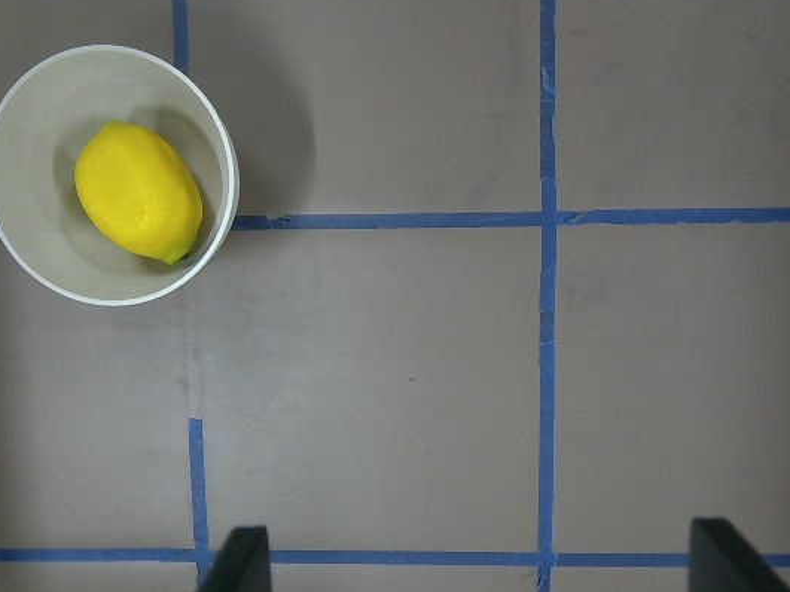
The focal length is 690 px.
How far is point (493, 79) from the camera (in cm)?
45.4
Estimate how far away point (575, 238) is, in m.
0.463
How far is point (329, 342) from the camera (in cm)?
47.7
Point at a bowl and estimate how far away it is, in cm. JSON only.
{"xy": [85, 87], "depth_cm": 42.2}
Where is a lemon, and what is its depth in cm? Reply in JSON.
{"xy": [139, 192], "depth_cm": 41.2}
